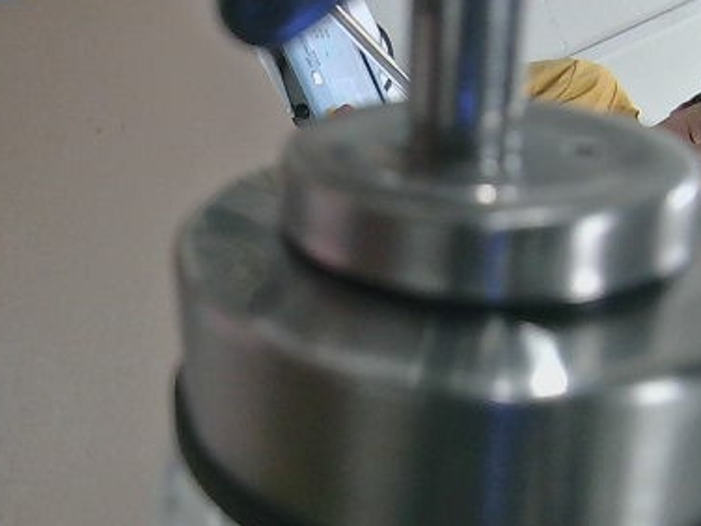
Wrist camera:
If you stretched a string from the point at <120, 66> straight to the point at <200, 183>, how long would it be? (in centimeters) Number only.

7.4

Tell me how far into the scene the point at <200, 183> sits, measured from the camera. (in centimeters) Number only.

47.7

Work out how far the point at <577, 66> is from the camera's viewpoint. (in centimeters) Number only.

172.1

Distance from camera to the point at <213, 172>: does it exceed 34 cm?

yes

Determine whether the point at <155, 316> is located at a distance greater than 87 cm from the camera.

no

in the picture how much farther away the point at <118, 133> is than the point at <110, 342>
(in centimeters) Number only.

5.9

